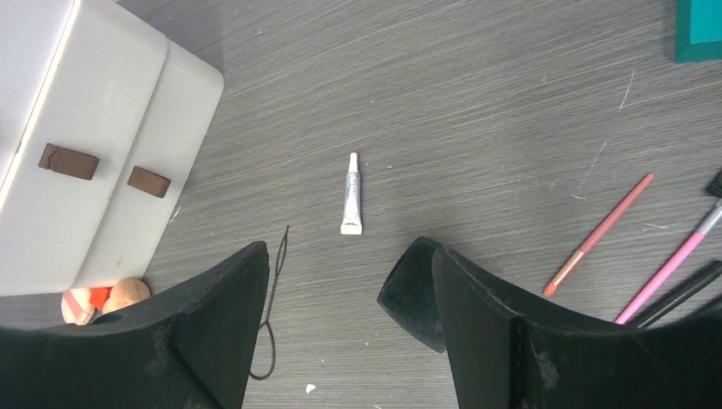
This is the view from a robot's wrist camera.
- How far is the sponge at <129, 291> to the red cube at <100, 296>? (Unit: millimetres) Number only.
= 47
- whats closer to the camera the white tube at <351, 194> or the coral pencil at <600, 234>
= coral pencil
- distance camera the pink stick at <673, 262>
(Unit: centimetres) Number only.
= 22.7
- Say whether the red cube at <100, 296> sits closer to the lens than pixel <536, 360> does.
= No.
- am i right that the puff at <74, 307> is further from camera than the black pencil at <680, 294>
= Yes.
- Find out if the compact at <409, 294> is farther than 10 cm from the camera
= Yes.
